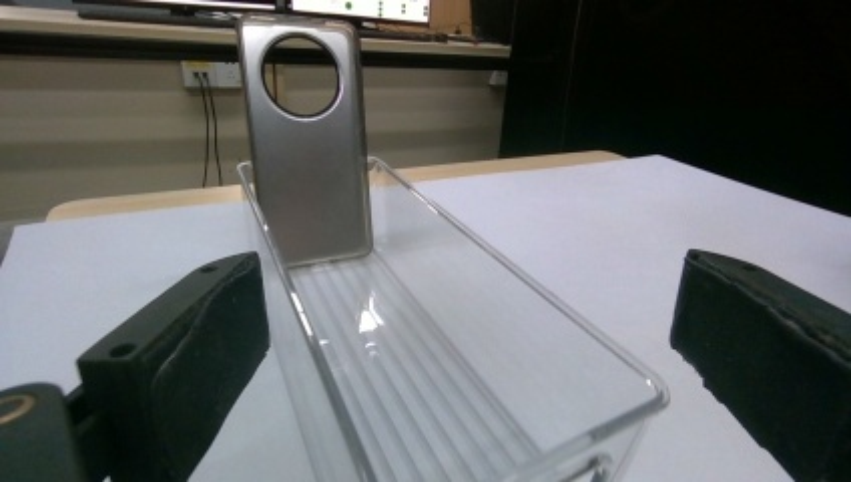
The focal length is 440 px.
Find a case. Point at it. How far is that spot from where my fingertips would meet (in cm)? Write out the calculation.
Where the fingertips would meet: at (462, 269), depth ≈ 11.4 cm
Case: at (306, 171), depth ≈ 30.0 cm
Ahead = object depth − fingertip depth = 30.0 − 11.4 = 18.6 cm
Right of the fingertips ≈ -9.2 cm
Down from the fingertips ≈ -5.5 cm
Straight-line distance = √(ahead² + right² + down²) = √(18.6² + (-9.2)² + (-5.5)²) = 21.5 cm
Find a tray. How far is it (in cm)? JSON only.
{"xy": [603, 386], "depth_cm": 16.1}
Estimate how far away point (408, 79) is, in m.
1.71
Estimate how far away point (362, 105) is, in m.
0.30
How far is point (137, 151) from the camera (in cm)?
126.2
